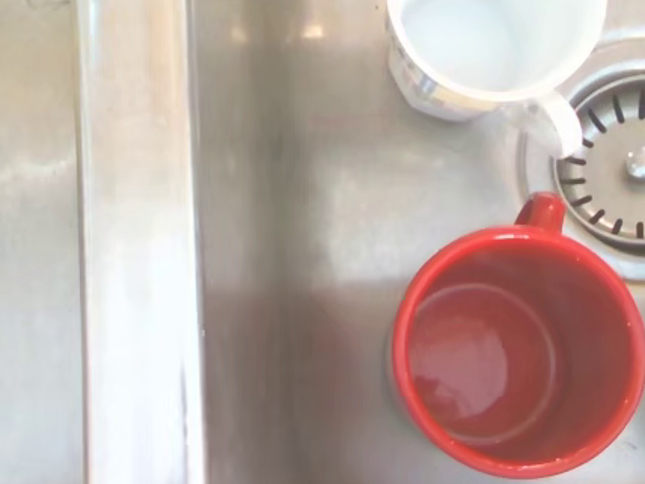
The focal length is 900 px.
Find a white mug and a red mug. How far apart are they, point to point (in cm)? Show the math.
White mug: pixel (498, 11), depth ≈ 41.1 cm
Red mug: pixel (520, 350), depth ≈ 41.6 cm
Difference in the image plane ≈ 15.5 cm
Depth difference = 41.6 − 41.1 = 0.5 cm
Total distance = √(difference in the image plane² + depth difference²) = √(15.5² + 0.5²) = 15.5 cm
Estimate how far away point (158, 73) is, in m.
0.231
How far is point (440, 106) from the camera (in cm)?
38.5
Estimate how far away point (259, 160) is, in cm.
37.3
